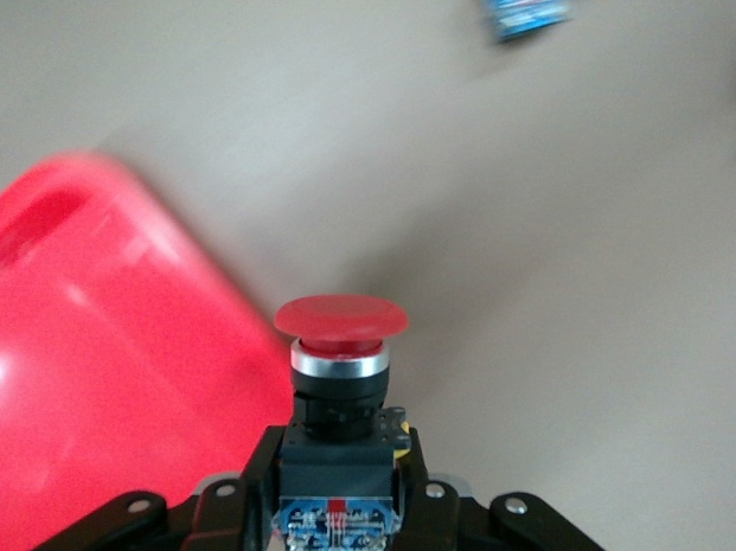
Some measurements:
**In this picture, how far from the camera is the red-capped button? Measure in centimetres.**
12.8 centimetres.

